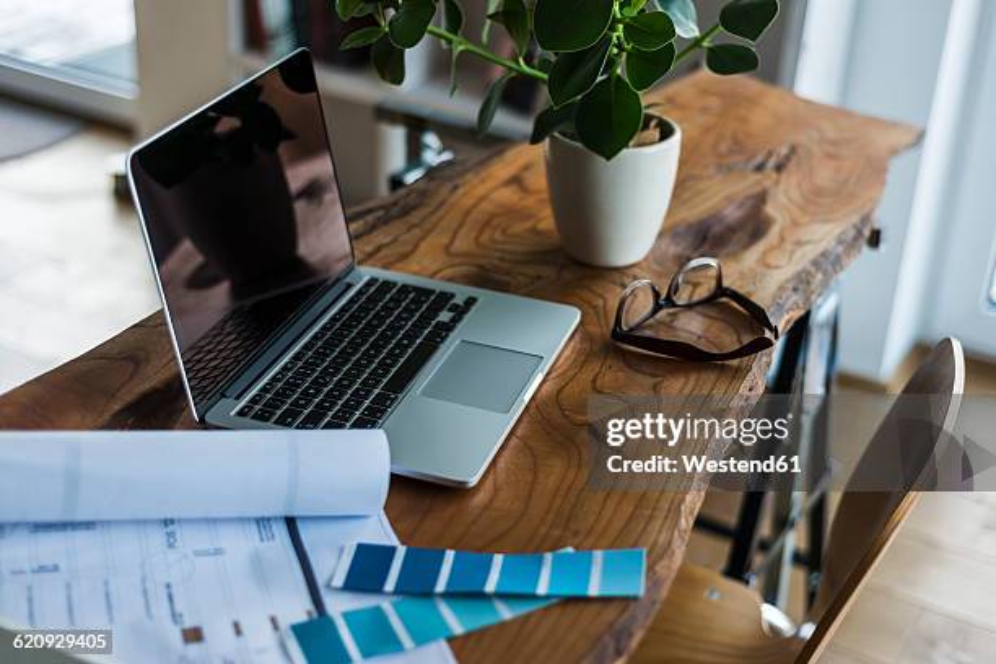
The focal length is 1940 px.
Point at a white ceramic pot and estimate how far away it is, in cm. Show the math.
Position in the image: (611, 197)
Opposite edges: (557, 230), (681, 150)
Apparent size = √((681 − 557)² + (230 − 150)²) = 148 px
Real size ≈ 13.2 cm
Depth = focal length × real size ÷ apparent size = 1940 × 13.2 ÷ 148 = 173.0 cm
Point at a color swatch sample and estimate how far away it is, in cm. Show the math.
Position in the image: (490, 573)
Opposite edges: (337, 570), (643, 576)
Apparent size = √((643 − 337)² + (576 − 570)²) = 306 px
Real size ≈ 21.7 cm
Depth = focal length × real size ÷ apparent size = 1940 × 21.7 ÷ 306 = 137.6 cm
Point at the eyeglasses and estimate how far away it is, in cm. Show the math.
Position in the image: (685, 297)
Opposite edges: (615, 310), (770, 319)
Apparent size = √((770 − 615)² + (319 − 310)²) = 155 px
Real size ≈ 13.8 cm
Depth = focal length × real size ÷ apparent size = 1940 × 13.8 ÷ 155 = 172.7 cm
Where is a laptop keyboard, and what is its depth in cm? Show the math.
Position in the image: (358, 358)
Opposite edges: (257, 420), (476, 298)
Apparent size = √((476 − 257)² + (420 − 298)²) = 251 px
Real size ≈ 20.4 cm
Depth = focal length × real size ÷ apparent size = 1940 × 20.4 ÷ 251 = 157.7 cm
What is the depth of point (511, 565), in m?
1.375
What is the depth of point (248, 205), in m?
1.570
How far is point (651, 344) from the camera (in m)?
1.632
